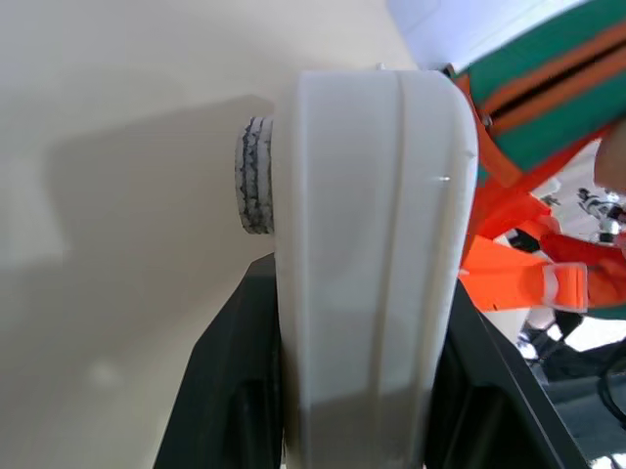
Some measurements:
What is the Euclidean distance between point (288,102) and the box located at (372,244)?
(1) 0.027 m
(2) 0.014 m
1
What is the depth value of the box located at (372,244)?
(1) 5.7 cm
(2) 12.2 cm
1
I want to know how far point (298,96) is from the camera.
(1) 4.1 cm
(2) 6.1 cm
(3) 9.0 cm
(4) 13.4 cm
2
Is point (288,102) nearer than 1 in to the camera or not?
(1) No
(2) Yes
1
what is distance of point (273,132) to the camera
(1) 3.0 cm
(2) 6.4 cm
2
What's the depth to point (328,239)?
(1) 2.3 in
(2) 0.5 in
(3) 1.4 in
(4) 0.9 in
1
